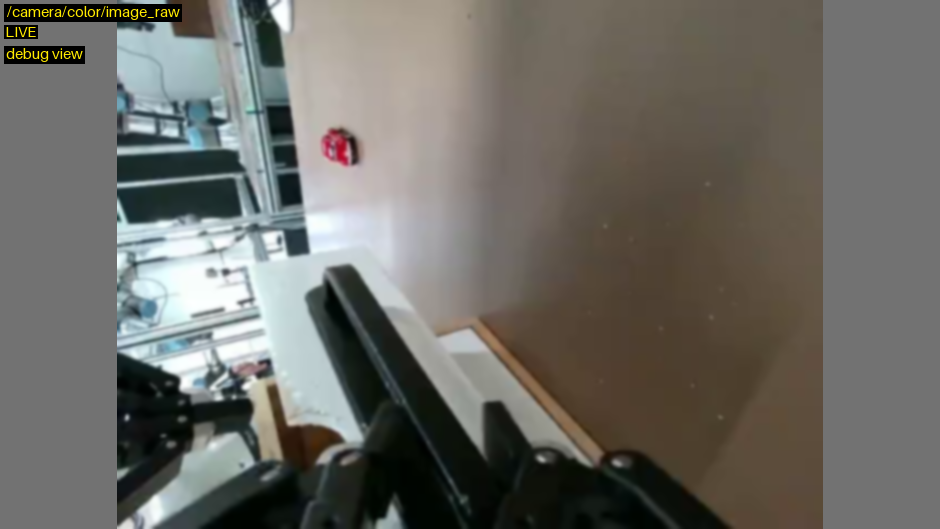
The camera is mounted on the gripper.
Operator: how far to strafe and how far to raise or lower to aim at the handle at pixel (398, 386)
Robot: left 0.7 inches, up 0.5 inches
